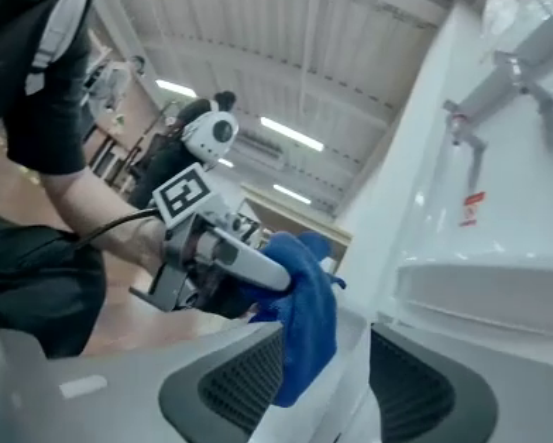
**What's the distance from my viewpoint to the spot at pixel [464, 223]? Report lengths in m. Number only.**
0.188

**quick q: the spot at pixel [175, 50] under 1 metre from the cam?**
no

